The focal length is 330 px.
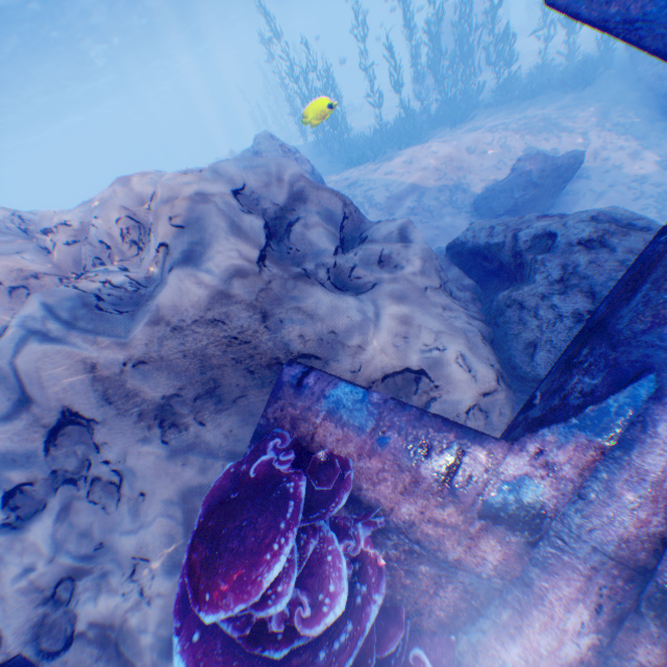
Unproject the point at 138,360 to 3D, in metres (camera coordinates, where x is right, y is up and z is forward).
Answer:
(-2.19, -0.30, 3.74)

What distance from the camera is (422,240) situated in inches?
199

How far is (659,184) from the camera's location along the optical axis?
32.5 ft

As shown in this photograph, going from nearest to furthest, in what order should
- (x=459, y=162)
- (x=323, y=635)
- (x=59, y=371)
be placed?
(x=323, y=635) < (x=59, y=371) < (x=459, y=162)

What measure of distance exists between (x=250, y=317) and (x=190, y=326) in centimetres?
70

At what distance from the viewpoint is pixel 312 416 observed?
287 cm

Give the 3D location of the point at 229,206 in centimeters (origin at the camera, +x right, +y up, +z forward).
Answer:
(-132, 161, 423)

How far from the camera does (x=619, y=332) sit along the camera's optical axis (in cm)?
244

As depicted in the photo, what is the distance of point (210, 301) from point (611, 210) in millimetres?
5335

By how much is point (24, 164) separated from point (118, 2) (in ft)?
196

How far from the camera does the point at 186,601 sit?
270 cm

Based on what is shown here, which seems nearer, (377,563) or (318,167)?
(377,563)

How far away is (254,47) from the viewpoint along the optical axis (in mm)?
63031

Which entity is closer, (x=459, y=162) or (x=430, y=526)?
(x=430, y=526)

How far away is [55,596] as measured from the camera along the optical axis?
3418 mm

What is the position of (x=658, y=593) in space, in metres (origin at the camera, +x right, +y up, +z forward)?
(1.97, -1.58, 2.02)

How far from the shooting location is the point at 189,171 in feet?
14.9

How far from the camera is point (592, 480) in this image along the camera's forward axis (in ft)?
7.02

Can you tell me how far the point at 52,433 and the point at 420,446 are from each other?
390cm

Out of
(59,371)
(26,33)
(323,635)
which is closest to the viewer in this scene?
(323,635)

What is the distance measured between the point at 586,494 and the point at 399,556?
1.36 m

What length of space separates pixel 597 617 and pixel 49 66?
4057cm

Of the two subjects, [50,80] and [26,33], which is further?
[50,80]
